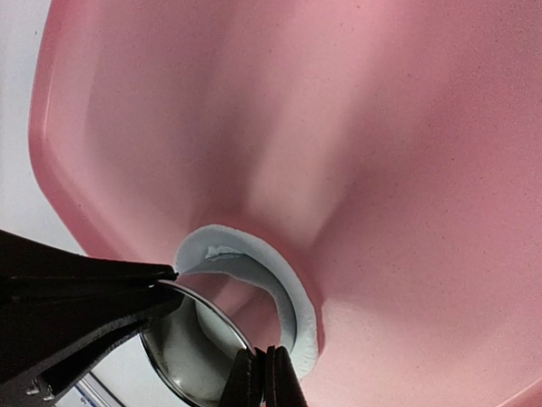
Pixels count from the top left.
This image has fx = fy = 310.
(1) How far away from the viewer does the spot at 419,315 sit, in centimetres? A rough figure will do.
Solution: 9
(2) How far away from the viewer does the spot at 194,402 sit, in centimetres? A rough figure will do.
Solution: 10
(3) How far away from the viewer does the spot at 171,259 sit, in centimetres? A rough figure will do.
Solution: 14
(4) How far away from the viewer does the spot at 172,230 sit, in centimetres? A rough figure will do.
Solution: 14
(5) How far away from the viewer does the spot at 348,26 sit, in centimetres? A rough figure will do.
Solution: 8
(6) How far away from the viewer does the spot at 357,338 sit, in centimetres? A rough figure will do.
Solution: 11
